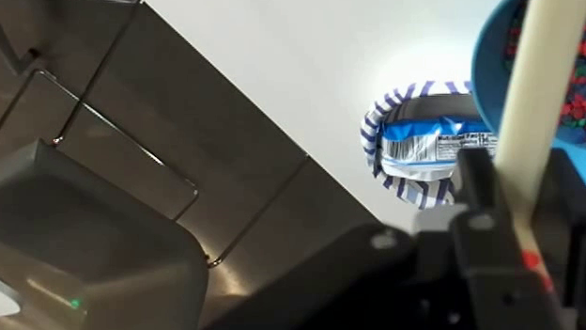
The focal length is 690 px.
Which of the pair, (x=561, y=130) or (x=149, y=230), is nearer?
(x=561, y=130)

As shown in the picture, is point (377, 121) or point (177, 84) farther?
point (177, 84)

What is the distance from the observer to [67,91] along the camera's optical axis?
1902mm

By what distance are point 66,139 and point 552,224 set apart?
2061 millimetres

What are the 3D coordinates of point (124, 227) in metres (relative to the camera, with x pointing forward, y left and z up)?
(1.475, 0.338, -0.126)

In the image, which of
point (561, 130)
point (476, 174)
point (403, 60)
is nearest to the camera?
point (476, 174)

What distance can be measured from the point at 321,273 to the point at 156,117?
178.8cm

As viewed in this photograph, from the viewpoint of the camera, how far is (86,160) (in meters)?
2.136

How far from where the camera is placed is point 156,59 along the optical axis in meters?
1.680

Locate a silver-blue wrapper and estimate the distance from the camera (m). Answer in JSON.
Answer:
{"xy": [430, 148], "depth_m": 0.476}

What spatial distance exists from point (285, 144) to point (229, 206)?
400 millimetres

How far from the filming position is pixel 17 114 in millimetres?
2060

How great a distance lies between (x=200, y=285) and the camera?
1.529 meters

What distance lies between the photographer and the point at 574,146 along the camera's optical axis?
41.6 centimetres

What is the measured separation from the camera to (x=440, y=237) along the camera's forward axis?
130 millimetres

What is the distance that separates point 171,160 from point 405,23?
1.610m

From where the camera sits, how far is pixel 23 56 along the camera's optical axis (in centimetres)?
184.0

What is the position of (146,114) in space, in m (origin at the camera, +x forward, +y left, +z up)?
(1.865, 0.376, 0.135)

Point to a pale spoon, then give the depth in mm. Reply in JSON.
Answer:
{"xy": [552, 28], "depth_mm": 131}
